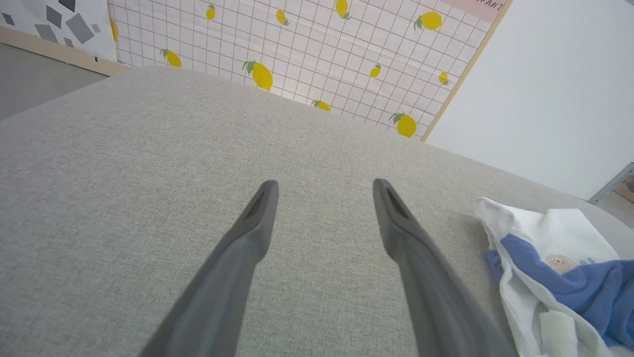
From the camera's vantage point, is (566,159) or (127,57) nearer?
(127,57)

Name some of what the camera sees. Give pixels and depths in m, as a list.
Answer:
- garment (545, 233): 0.235 m

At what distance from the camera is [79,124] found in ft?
0.791

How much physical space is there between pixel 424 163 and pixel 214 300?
37.1 centimetres

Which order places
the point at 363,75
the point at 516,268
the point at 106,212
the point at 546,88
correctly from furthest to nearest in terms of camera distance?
the point at 546,88 → the point at 363,75 → the point at 516,268 → the point at 106,212

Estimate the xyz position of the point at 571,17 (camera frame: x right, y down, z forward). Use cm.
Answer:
(93.8, -56.0, 82.9)

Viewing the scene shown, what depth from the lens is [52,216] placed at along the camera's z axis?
0.530ft

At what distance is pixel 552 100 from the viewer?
3.306ft

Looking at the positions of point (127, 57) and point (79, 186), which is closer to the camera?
point (79, 186)

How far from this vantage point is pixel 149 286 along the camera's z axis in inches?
5.92

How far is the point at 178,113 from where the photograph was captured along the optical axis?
29.8 centimetres

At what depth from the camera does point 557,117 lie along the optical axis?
1.046 meters

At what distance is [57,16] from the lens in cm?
85.0

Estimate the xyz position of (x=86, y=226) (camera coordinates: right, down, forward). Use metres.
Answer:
(-0.162, 0.041, 0.164)

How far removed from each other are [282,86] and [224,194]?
0.786 metres

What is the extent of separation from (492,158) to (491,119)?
0.726 ft

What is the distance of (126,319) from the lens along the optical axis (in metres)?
0.135

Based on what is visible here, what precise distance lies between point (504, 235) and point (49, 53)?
1.590 m
